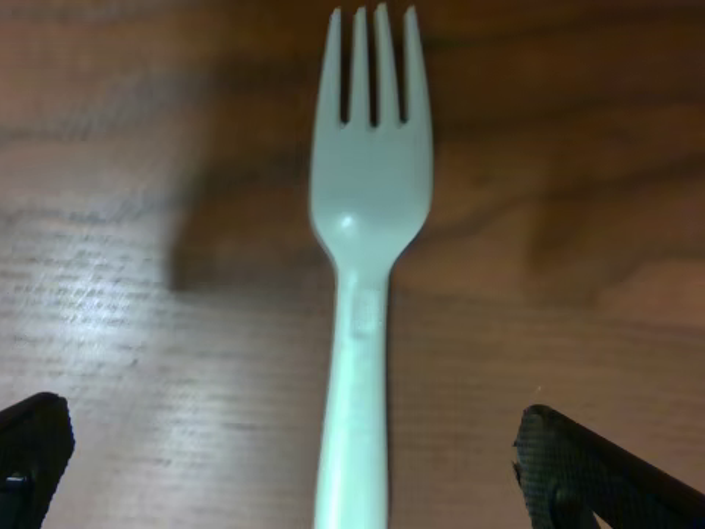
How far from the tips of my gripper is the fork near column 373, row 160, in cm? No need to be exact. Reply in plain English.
Around 6 cm to the fork near column 373, row 160.
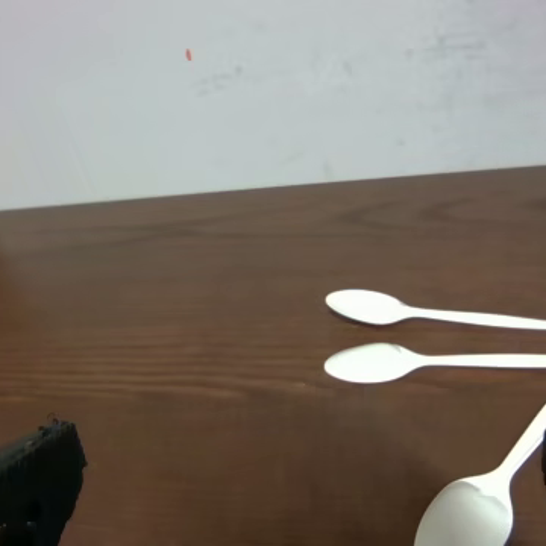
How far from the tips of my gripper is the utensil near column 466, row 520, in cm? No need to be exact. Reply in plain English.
Around 19 cm to the utensil near column 466, row 520.
